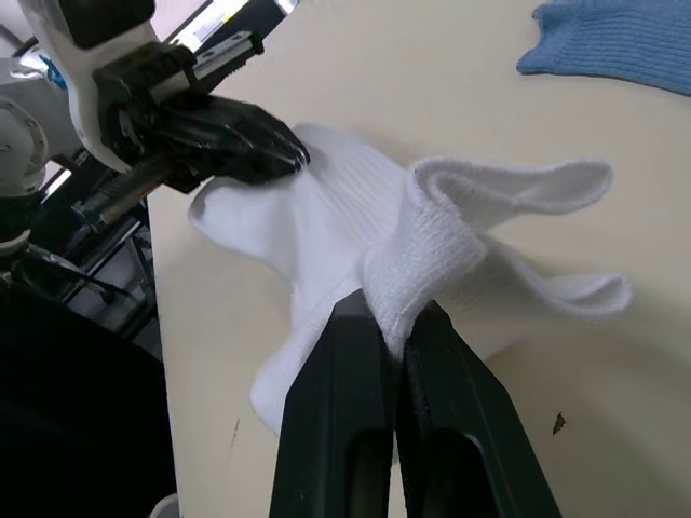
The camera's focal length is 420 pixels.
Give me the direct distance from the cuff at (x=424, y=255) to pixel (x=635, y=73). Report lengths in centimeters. About 19.1 centimeters, straight-line.
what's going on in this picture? a black gripper pinches a white ribbed knit item over a cream table while another robot arm touches its left side, with a piece of blue knit fabric lying nearby.
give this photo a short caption robot grippers handling white knitwear
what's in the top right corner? a blue ribbed knit item
